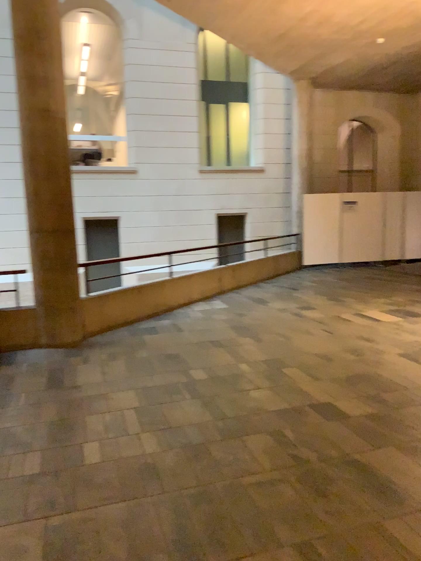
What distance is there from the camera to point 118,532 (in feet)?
7.39

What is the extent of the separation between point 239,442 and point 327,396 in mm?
1052

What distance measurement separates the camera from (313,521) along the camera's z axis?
7.54 ft

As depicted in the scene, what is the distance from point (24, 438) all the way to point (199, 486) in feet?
4.59

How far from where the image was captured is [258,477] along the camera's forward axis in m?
2.68

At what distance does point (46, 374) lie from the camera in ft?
14.8

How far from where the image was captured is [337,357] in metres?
4.74

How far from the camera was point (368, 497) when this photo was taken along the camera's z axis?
97.4 inches

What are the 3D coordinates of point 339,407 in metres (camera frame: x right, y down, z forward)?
(0.99, 1.00, 3.58)

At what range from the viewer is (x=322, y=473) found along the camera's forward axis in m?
2.71

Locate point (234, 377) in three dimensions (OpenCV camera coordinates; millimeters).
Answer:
(216, 913, 4309)

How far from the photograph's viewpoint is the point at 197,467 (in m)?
2.81

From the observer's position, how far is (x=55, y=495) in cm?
257

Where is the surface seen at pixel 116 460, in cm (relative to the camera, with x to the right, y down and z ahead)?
(-60, 114, 291)

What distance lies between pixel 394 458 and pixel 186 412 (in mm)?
1506
